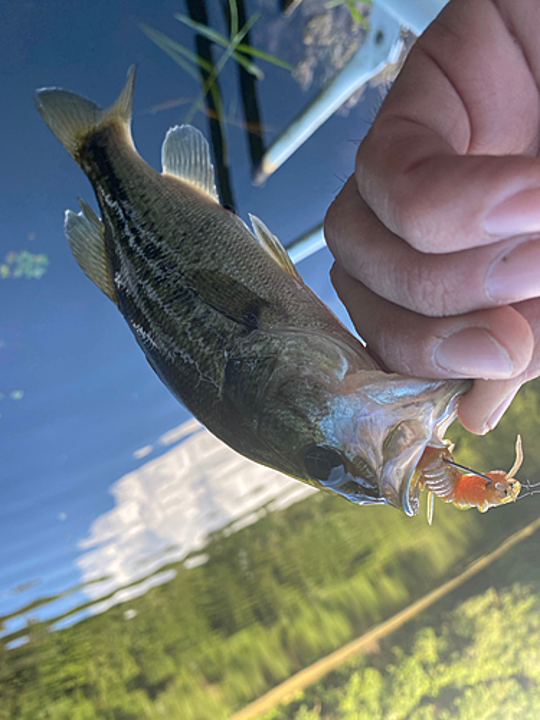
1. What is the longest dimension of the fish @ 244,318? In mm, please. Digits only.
166
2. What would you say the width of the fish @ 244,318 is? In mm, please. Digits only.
50
